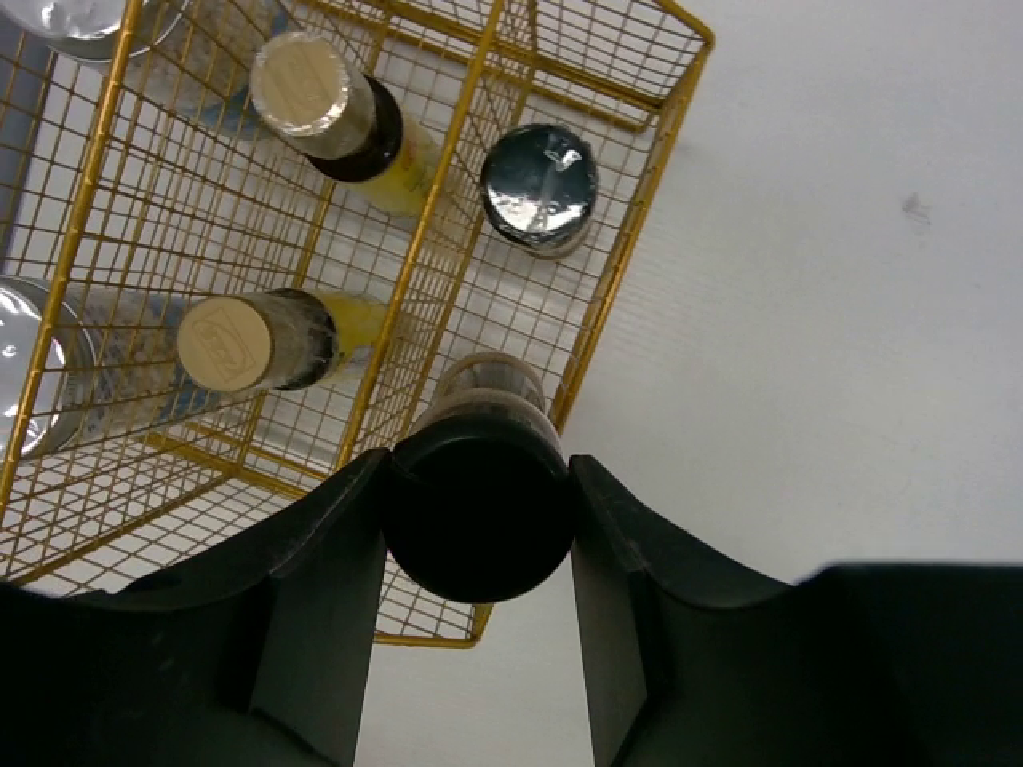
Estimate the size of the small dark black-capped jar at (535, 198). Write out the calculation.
Actual size ≈ 4.1 cm
Endpoints: (523, 247), (554, 125)
Size in the image = √((554 − 523)² + (247 − 125)²) = 126 px
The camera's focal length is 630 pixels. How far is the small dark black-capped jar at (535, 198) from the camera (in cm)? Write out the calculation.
Depth = focal length × actual size / size in the image = 630 × 4.1 / 126 = 20.5 cm
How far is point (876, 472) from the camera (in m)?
0.362
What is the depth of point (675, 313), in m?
0.355
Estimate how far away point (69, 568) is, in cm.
38.7
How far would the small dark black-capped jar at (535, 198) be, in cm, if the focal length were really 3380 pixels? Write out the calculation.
Depth = focal length × actual size / size in the image = 3380 × 4.1 / 126 = 110.0 cm
